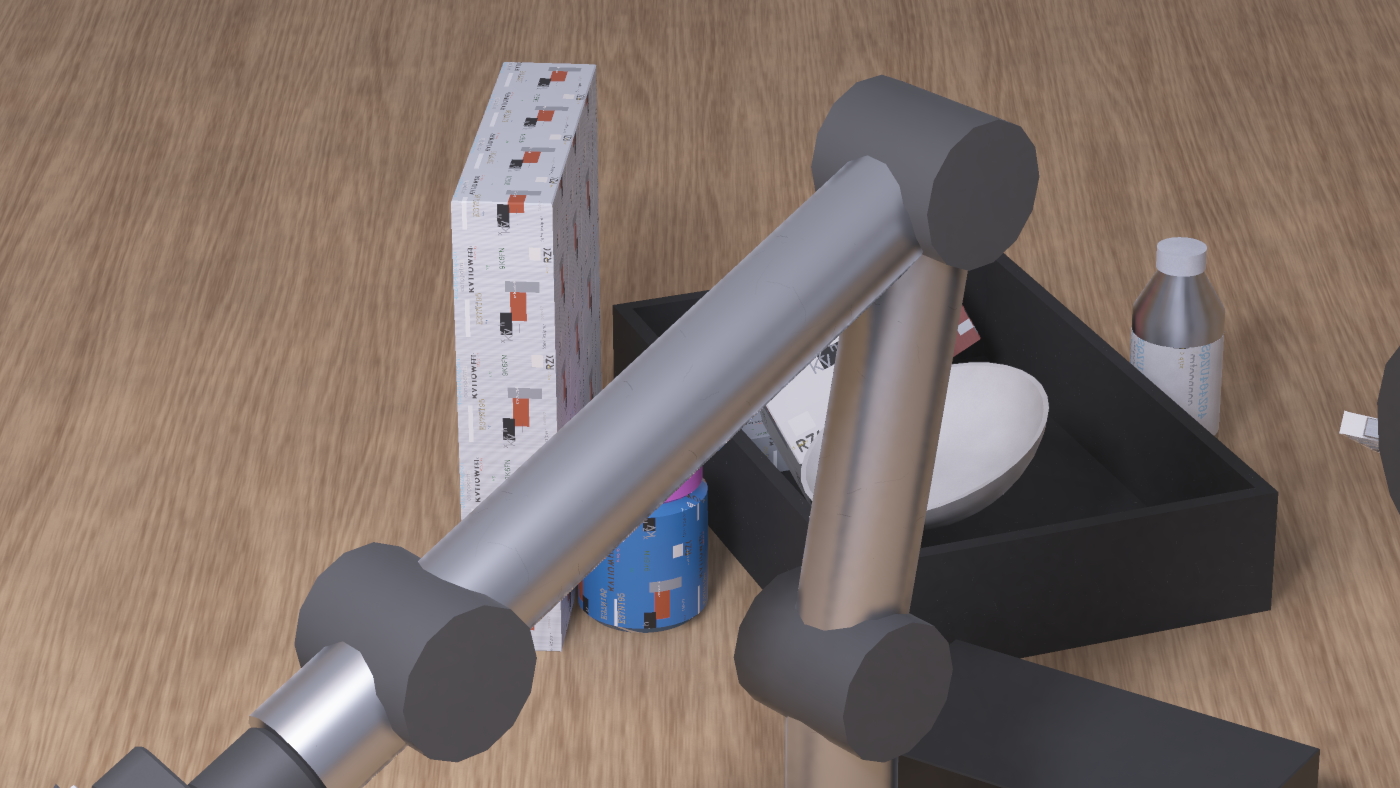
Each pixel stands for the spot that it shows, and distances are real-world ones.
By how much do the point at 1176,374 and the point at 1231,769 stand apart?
0.44 m

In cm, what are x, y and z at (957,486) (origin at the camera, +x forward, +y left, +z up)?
(228.0, -14.6, -5.3)

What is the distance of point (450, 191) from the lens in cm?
285.3

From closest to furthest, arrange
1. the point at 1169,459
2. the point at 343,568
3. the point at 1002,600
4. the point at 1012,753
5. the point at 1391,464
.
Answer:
the point at 343,568, the point at 1391,464, the point at 1012,753, the point at 1002,600, the point at 1169,459

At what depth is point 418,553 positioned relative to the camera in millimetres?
2346

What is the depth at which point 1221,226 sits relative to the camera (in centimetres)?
278.9

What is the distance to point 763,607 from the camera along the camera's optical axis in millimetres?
1865

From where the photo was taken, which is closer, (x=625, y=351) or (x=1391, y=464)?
(x=1391, y=464)

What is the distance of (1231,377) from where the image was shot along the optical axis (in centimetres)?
256.3

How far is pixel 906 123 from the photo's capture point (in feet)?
5.81

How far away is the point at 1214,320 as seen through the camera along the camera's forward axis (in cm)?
241.3

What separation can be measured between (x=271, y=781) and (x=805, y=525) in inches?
25.38

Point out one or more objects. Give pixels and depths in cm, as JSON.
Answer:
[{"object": "box", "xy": [527, 280], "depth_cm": 214.2}]

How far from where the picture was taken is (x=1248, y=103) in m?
3.00

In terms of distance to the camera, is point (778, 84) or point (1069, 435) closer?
point (1069, 435)

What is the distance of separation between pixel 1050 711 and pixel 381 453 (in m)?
0.56

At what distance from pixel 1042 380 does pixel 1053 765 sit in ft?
1.70

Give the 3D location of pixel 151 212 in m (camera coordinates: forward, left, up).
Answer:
(2.820, 0.386, 0.128)
